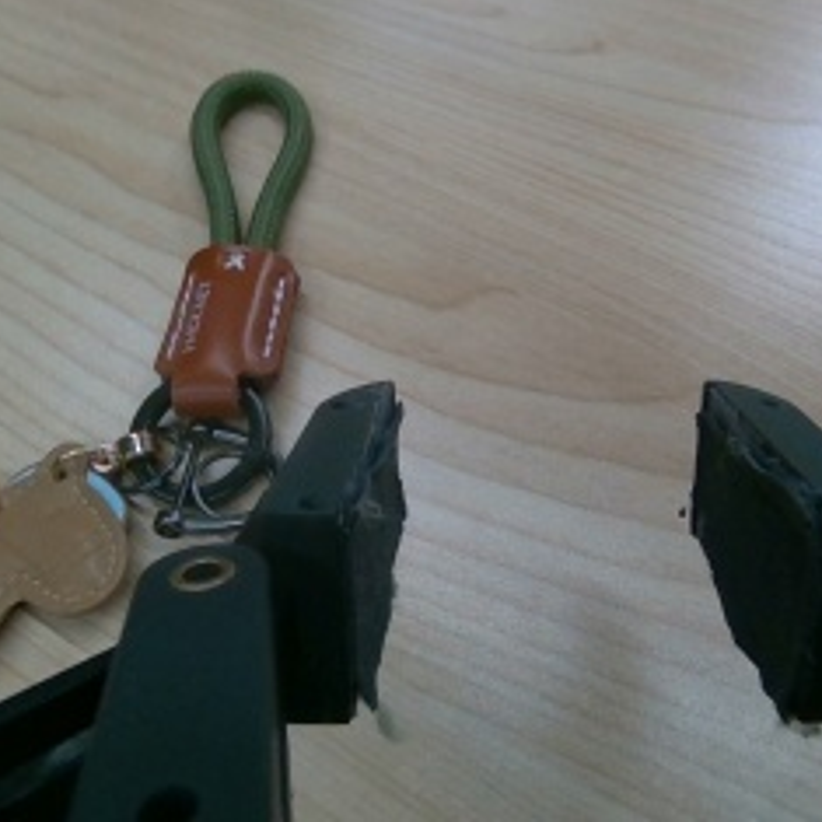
Not the length, the width: how wide is the brown tag near x=225, y=341? Give it in metres.
0.024
The brown tag near x=225, y=341 — depth? Give it in metres.
0.152
